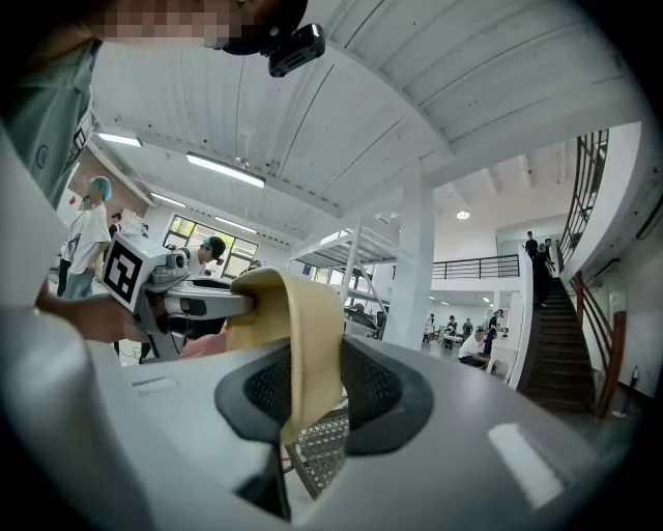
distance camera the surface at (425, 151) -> 1.23 m.
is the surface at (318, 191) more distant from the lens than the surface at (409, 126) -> Yes.
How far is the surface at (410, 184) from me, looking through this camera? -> 1.36 m.
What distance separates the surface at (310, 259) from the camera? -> 2.47 m.
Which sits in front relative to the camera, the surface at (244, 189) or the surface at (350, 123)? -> The surface at (350, 123).
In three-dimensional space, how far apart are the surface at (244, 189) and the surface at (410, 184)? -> 2.93 m.
